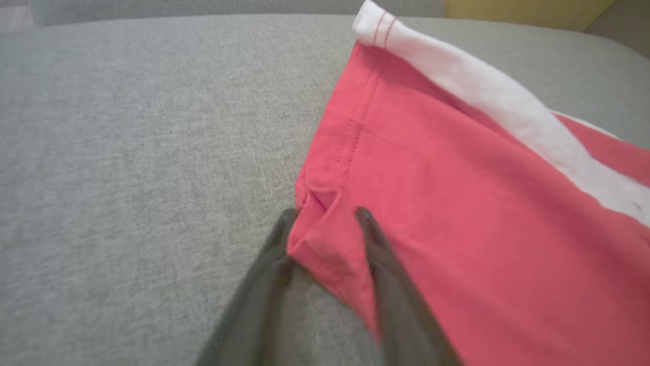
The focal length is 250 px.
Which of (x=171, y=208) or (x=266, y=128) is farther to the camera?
(x=266, y=128)

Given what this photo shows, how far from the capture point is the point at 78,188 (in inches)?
3.57

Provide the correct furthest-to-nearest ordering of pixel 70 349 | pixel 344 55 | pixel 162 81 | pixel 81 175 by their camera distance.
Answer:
pixel 344 55 > pixel 162 81 > pixel 81 175 > pixel 70 349

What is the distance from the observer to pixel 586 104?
0.625 ft

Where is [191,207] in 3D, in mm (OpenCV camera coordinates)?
(-51, 5, 95)

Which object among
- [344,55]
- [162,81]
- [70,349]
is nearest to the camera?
[70,349]

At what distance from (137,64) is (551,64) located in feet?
1.054

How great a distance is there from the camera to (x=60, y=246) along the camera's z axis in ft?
0.265

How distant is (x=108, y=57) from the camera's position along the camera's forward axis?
0.127m

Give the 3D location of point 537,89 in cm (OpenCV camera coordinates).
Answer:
(16.3, -8.0, 18.3)

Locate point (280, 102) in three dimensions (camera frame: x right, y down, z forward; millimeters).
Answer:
(-23, -47, 128)

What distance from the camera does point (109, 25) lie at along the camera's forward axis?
0.464 ft

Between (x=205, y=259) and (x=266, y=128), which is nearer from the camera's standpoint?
(x=205, y=259)

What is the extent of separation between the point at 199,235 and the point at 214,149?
0.128ft

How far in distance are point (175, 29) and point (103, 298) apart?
6.04 inches

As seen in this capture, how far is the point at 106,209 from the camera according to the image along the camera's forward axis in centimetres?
8.9

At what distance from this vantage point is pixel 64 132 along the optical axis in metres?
0.101

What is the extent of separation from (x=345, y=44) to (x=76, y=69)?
0.499 ft

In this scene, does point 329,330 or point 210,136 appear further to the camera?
point 210,136

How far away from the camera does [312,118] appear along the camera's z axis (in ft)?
0.414

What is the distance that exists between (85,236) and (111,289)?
2.2 cm

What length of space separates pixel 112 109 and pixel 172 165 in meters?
0.044

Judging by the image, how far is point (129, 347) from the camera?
0.073 metres
